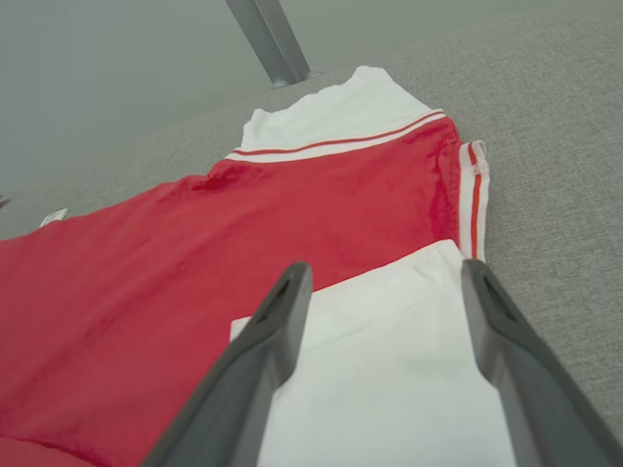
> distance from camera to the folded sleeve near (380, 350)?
6 inches
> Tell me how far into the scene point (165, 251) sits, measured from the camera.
11 inches
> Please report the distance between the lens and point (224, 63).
27 inches
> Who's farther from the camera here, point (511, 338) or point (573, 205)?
Point (573, 205)
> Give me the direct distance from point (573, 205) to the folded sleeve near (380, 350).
5 inches
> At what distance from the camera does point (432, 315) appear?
6 inches
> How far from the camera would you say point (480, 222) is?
7 inches
